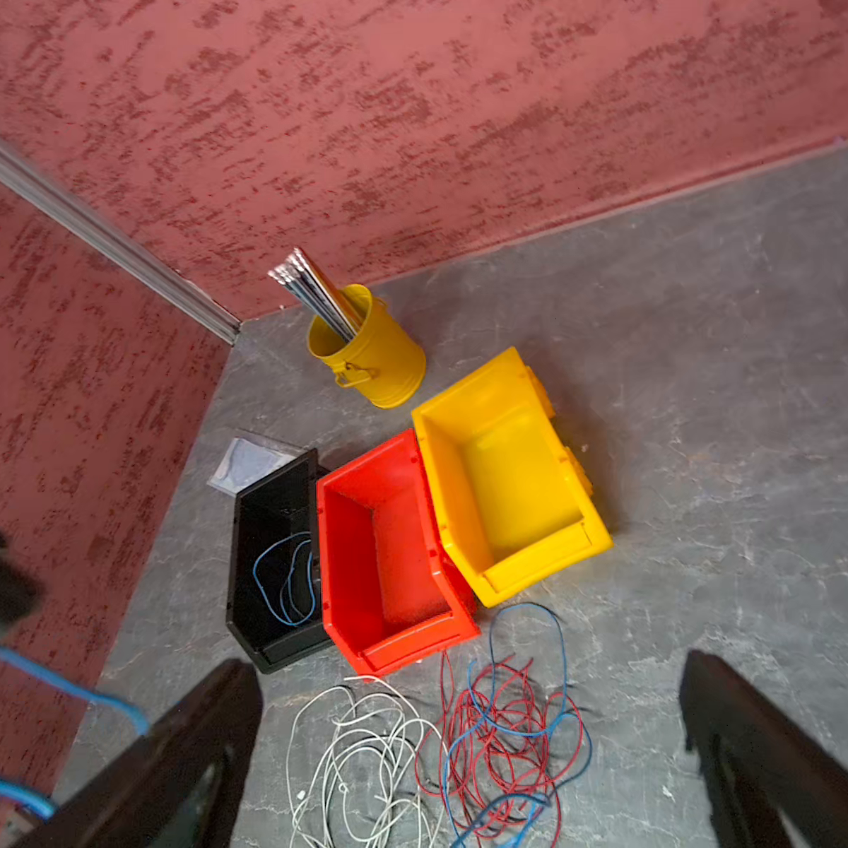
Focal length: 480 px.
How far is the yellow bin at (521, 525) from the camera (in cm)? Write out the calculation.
Actual size ≈ 18.2 cm
Edges: (453, 386), (547, 575)
Size in pixels = √((547 - 453)² + (575 - 386)²) = 211 px
Depth = focal length · actual size / size in pixels = 480 · 18.2 / 211 = 41.4 cm
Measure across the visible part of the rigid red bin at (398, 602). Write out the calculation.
Actual size ≈ 18.4 cm
Edges: (345, 466), (417, 659)
Size in pixels = √((417 - 345)² + (659 - 466)²) = 206 px
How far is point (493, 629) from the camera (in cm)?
42.3
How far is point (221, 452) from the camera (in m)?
0.745
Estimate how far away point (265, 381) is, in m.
0.776
